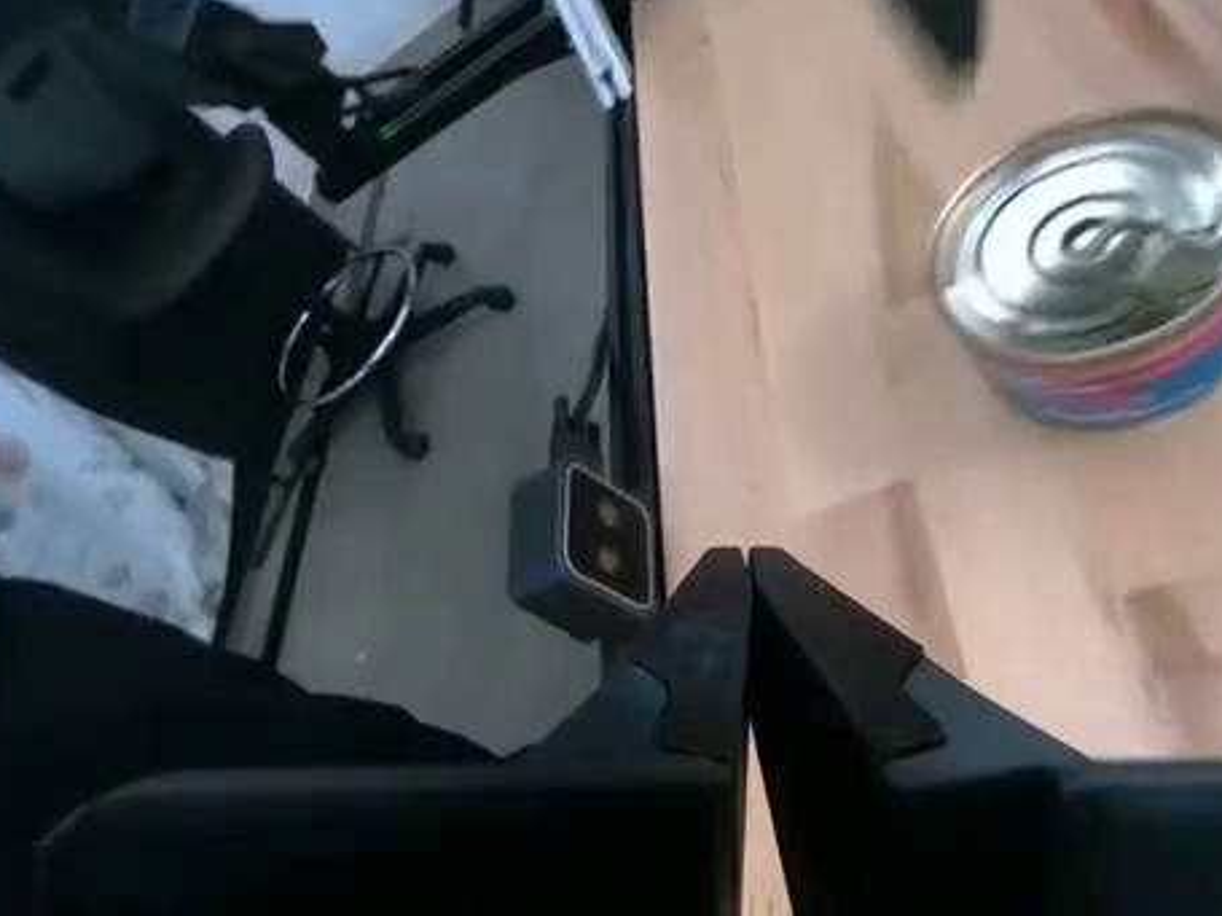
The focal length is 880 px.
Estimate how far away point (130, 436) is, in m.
1.884
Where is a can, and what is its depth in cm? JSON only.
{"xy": [1099, 229], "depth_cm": 23.0}
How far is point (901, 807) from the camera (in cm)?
5.5
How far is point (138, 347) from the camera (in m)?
1.903
